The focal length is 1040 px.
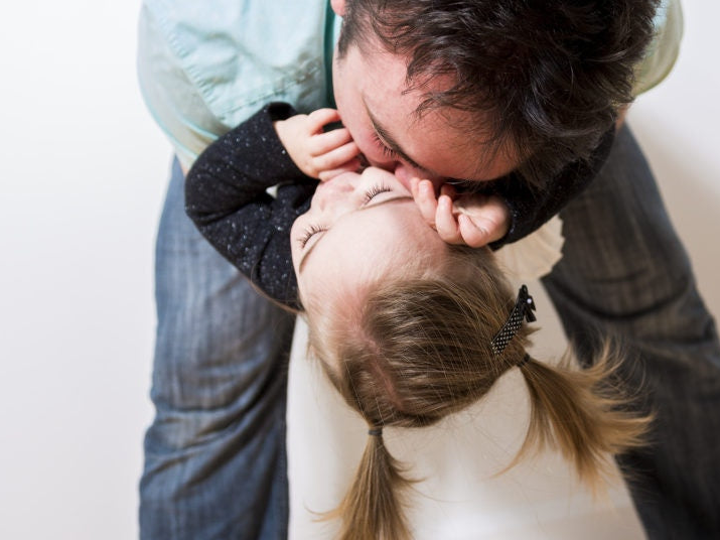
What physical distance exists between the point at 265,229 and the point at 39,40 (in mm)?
576

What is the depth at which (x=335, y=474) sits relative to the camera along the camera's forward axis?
1.46 m

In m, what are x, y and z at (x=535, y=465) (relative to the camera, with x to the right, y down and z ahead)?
(0.25, 0.28, 1.47)

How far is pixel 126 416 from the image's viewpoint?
1.47 metres

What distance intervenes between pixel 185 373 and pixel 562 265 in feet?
1.48

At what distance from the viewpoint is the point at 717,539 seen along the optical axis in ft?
4.02

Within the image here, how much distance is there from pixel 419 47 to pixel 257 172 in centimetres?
25

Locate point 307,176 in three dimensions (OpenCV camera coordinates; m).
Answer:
(-0.05, -0.09, 0.97)

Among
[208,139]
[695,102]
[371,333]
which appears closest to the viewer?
[371,333]

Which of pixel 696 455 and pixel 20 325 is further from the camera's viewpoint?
pixel 20 325

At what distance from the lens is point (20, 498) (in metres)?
1.51

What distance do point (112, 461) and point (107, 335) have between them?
185mm

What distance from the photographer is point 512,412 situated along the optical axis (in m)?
1.40

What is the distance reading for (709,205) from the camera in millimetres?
1442

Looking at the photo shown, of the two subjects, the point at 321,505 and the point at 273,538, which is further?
the point at 321,505

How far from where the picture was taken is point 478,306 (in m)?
0.87

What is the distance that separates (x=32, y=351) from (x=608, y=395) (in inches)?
31.2

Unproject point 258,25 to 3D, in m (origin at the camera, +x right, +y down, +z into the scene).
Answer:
(-0.09, -0.23, 0.96)

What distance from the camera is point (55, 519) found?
1.51 m

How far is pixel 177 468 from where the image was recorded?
115 cm

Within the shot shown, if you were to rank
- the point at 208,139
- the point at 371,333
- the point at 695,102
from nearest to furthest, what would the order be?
the point at 371,333 < the point at 208,139 < the point at 695,102

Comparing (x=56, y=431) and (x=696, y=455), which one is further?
(x=56, y=431)

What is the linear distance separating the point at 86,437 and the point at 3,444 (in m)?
0.12
